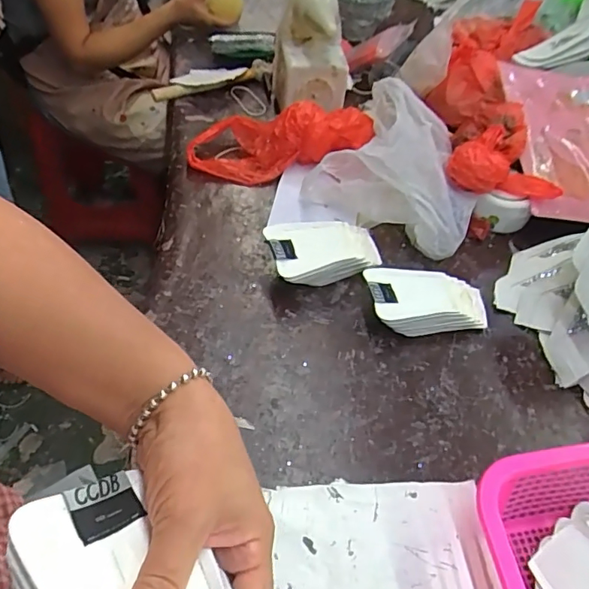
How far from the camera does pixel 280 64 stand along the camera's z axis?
95.2 cm

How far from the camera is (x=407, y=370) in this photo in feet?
1.986

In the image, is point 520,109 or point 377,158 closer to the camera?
point 377,158

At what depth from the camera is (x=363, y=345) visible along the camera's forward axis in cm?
62.4

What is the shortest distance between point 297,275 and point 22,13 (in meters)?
0.932

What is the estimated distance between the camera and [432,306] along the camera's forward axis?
607 millimetres

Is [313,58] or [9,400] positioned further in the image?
[9,400]

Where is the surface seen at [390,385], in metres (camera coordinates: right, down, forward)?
(0.112, 0.107, 0.592)

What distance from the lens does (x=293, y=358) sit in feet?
1.987

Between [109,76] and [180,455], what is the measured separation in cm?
116.5

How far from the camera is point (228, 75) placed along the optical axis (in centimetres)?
100.3

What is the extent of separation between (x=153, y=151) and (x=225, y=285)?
716 mm

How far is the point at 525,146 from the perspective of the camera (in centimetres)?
72.2

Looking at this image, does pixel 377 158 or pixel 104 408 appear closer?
pixel 104 408

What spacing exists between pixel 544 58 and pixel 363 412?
810 mm

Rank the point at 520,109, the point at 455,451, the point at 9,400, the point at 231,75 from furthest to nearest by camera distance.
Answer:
the point at 9,400, the point at 231,75, the point at 520,109, the point at 455,451

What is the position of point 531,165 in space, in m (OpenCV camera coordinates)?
(0.346, -0.188, 0.739)

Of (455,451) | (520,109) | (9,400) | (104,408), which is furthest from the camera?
(9,400)

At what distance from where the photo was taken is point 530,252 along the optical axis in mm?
732

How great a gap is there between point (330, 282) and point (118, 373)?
16.79 inches

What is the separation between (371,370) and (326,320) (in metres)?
0.088

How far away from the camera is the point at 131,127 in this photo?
119.7cm

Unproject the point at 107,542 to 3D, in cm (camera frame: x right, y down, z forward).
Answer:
(-9.3, 12.3, 25.1)
